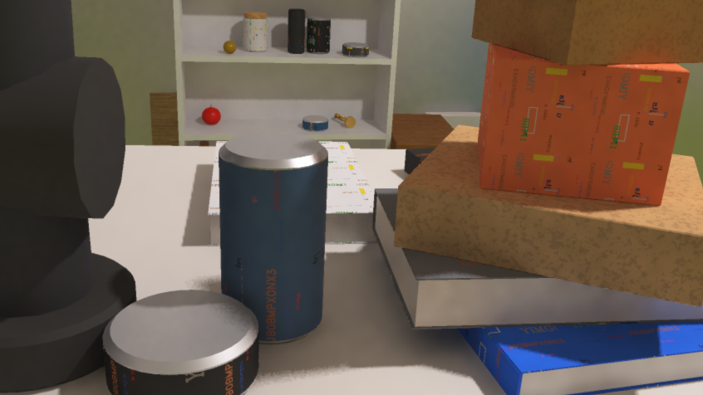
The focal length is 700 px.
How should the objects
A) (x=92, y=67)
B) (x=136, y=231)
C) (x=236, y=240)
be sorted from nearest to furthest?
(x=92, y=67) < (x=236, y=240) < (x=136, y=231)

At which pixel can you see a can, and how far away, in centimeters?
[181, 350], 36.6 centimeters

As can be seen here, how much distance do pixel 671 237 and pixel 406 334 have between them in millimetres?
172

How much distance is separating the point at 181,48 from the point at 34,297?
1.80 meters

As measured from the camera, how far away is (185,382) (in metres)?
0.36

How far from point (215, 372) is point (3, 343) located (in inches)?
4.48

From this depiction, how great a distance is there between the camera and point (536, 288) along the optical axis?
1.389 feet

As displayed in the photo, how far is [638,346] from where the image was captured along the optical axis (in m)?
0.41

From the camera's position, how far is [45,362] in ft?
1.24

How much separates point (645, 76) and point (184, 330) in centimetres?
29.5

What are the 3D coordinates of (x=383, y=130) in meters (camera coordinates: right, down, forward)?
(0.106, -0.221, 2.303)

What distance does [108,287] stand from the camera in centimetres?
42.5

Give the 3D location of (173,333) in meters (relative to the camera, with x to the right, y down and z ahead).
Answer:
(-0.097, 0.074, 0.381)

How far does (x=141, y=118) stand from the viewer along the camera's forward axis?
110.42 inches

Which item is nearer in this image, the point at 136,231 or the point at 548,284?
the point at 548,284

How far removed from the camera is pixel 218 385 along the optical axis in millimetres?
366

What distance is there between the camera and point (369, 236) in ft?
1.93

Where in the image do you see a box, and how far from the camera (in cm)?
(560, 227), 40.6 cm
